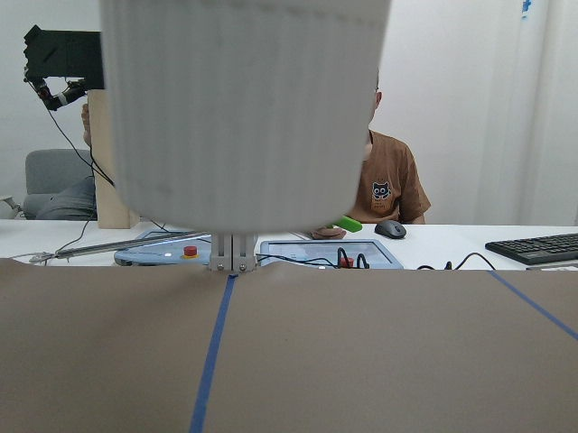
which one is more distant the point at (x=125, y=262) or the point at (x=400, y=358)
the point at (x=125, y=262)
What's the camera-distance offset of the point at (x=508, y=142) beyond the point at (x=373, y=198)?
2.7ft
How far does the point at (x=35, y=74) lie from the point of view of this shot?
3.8ft
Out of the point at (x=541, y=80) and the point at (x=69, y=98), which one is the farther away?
the point at (x=541, y=80)
